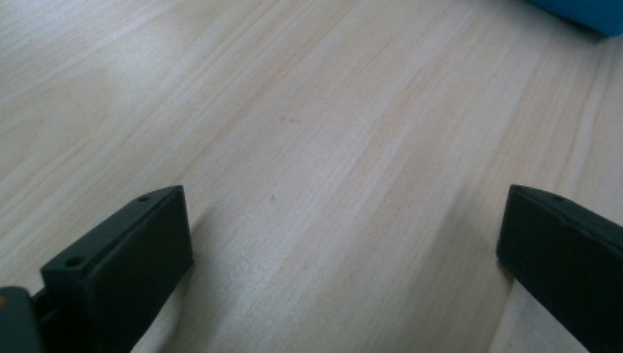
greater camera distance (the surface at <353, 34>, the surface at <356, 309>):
surface at <353, 34>
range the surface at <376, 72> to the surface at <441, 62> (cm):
3
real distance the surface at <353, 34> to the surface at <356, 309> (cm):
11
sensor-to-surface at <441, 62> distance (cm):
13
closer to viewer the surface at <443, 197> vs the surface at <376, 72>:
surface at <443, 197>
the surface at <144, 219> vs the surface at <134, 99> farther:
surface at <134, 99>
